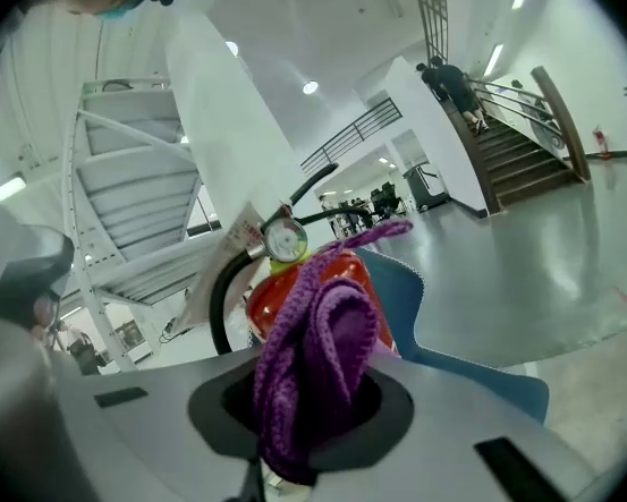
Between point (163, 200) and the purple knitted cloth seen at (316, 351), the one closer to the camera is the purple knitted cloth seen at (316, 351).
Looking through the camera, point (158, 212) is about 0.81 m away.
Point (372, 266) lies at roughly 0.40 m from the camera.
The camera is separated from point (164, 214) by 0.88 m.
